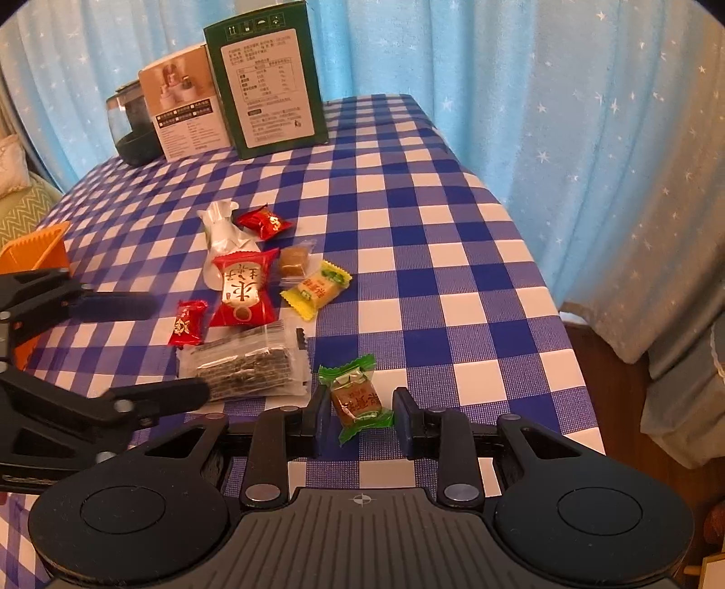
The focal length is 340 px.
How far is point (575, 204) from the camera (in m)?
0.635
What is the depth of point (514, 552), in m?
0.040
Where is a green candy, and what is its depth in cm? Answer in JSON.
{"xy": [354, 399], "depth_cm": 14.2}
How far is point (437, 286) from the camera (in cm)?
23.5
